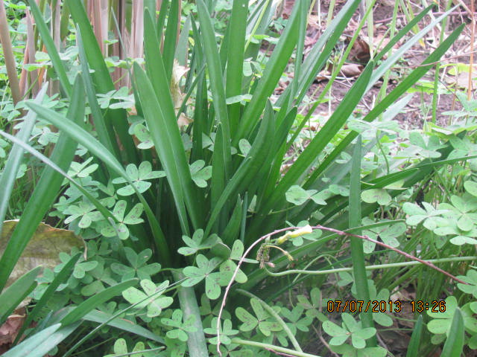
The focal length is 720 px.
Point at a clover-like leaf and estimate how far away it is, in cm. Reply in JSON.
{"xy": [138, 178], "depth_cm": 67.2}
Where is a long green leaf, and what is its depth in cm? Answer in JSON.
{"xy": [358, 242], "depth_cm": 62.5}
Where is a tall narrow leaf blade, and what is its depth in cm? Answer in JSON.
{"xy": [96, 301], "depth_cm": 58.4}
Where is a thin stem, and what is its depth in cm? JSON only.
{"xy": [367, 267], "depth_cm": 64.5}
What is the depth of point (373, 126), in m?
0.696
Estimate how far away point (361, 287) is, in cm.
62.9
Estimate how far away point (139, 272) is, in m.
0.655
